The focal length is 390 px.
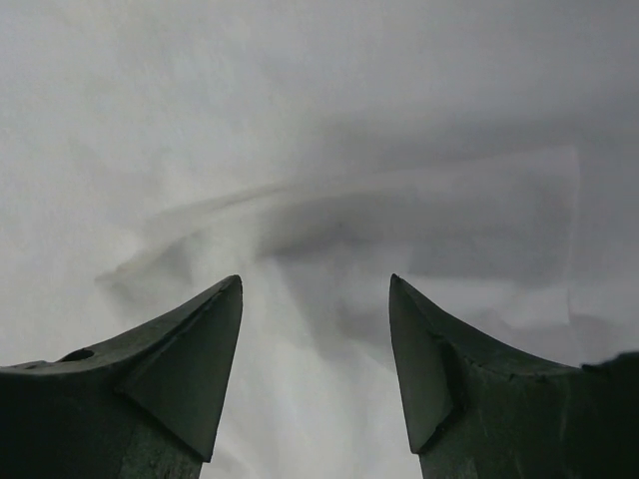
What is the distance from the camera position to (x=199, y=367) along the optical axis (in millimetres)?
102

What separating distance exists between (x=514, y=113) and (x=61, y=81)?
0.16 metres

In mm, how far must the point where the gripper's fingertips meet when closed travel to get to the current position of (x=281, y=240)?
23

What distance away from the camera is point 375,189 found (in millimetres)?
145

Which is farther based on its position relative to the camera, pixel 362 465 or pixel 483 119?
pixel 362 465

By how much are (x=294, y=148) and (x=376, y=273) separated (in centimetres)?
6.0

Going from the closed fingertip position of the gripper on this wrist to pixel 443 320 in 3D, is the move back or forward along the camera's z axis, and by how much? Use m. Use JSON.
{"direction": "back", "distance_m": 0.050}

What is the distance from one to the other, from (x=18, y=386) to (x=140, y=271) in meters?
0.14

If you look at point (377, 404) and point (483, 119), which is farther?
point (377, 404)

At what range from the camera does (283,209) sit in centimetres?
15.2

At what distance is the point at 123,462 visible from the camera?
0.07 m

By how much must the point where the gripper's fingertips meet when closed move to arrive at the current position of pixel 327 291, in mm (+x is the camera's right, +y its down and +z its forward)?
(5, 4, 16)

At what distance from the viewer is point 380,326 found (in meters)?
0.17

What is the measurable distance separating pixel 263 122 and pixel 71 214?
0.309 ft

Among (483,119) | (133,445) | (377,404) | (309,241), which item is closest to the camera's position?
(133,445)

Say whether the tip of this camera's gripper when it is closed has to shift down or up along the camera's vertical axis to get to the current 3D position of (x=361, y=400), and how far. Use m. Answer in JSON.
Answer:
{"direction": "down", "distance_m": 0.060}

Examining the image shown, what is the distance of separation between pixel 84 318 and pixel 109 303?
1.8 cm

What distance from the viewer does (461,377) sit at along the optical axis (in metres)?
0.07

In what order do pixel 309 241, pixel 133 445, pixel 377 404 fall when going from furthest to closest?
pixel 377 404
pixel 309 241
pixel 133 445

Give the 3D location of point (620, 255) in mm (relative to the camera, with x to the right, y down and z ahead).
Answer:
(110, 7, 145)

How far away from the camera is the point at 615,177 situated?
135 millimetres

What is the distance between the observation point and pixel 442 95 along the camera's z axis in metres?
0.13

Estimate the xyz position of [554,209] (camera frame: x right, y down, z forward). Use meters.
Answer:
(0.082, -0.010, 0.141)

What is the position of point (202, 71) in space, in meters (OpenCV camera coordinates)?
(-0.044, -0.058, 0.136)

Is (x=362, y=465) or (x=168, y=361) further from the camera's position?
(x=362, y=465)

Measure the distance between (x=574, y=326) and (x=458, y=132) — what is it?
9.5cm

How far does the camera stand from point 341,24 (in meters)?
0.12
